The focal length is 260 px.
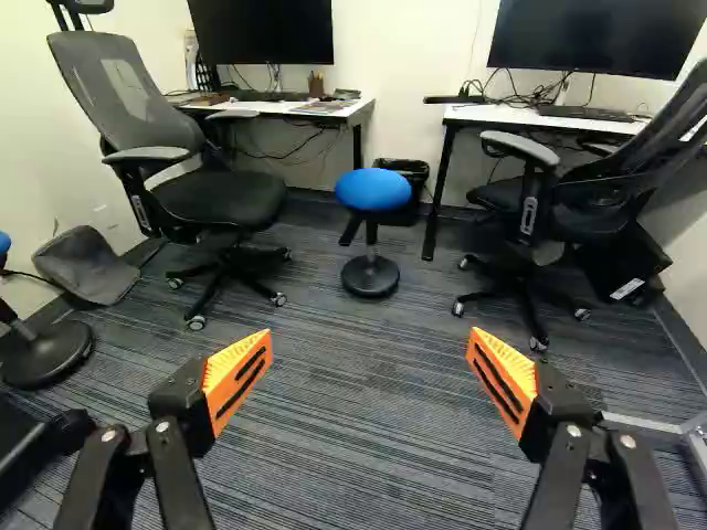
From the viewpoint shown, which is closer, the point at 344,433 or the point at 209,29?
the point at 344,433

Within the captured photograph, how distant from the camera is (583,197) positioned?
80.7 cm

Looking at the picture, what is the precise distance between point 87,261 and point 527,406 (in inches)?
73.52

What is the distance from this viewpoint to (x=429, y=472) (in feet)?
2.695

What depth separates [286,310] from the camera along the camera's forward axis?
52.31 inches

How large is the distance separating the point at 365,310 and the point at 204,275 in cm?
96.8

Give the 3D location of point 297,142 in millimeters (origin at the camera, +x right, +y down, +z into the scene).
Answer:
(-494, -1032, 2005)

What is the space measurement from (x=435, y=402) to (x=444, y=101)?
1.522m

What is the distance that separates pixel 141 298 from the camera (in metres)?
1.385

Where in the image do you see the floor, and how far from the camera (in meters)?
(365, 474), 0.817 meters

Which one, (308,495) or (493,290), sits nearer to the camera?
(308,495)

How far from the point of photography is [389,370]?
1082 mm

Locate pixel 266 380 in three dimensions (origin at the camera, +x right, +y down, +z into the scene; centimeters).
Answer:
(-38.4, 41.2, 105.3)

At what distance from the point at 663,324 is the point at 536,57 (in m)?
1.433

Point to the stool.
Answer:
[373, 190]

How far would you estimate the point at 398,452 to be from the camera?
86.2 cm

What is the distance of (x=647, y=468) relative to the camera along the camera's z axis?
0.284 feet

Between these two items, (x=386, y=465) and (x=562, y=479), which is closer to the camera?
(x=562, y=479)

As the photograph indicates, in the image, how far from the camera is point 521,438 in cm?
11.9
